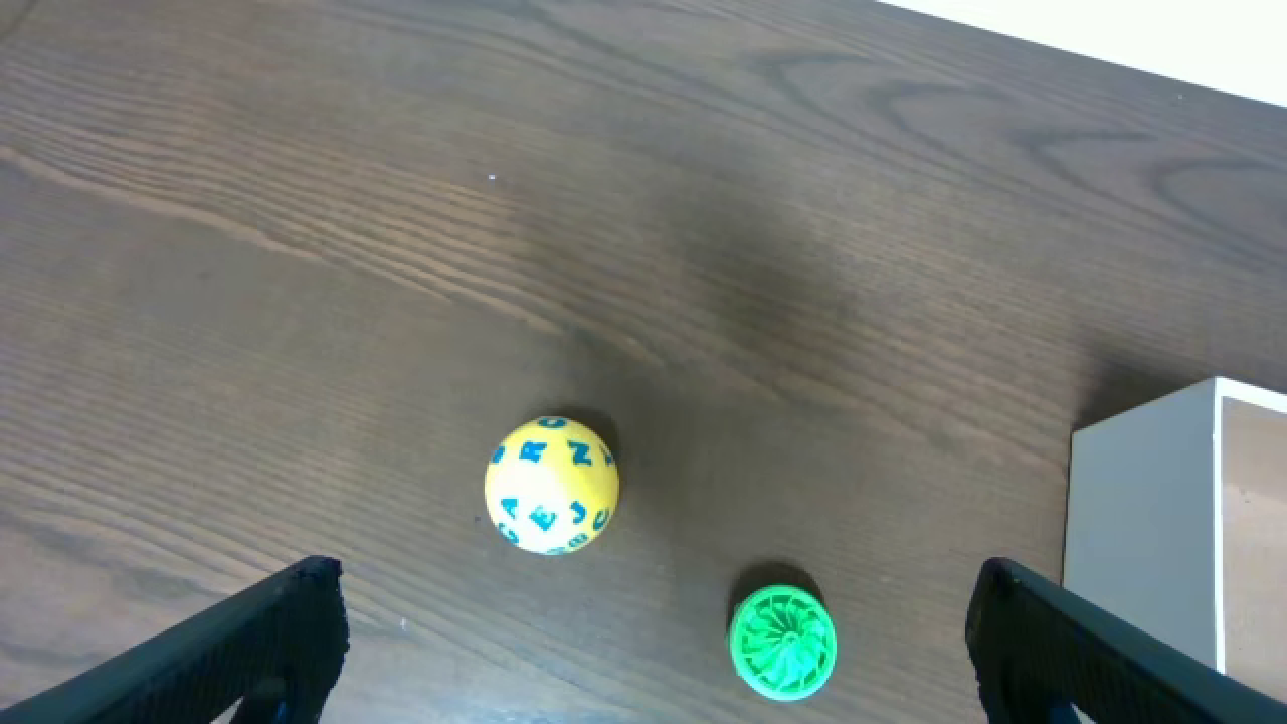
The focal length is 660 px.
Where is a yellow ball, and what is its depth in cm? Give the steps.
Location: (552, 489)
Opposite edges: (503, 535), (599, 438)
Size in the image = sqrt((599 - 503)**2 + (535 - 438)**2) = 136 px
Physical size ~ 6.3 cm
Distance from the camera = focal length * physical size / size in the image = 660 * 6.3 / 136 = 30.6 cm
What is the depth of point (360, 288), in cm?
39.8
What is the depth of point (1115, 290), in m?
0.426
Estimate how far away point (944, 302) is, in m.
0.416
